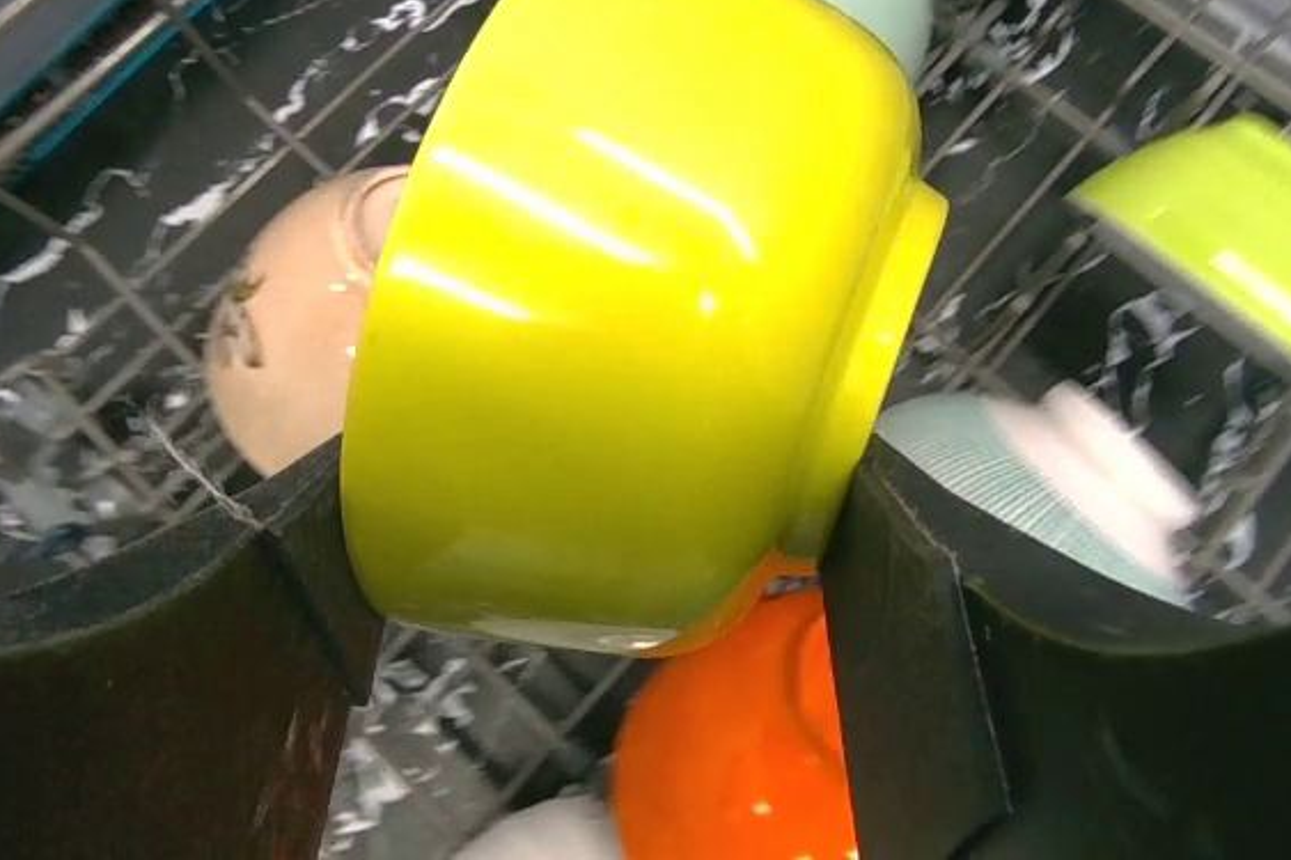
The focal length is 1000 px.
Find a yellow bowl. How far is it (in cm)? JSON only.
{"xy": [654, 274], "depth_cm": 10.3}
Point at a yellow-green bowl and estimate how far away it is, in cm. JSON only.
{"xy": [1248, 223], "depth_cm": 27.3}
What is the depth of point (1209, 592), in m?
0.37
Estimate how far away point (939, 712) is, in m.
0.08
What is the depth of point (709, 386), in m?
0.11
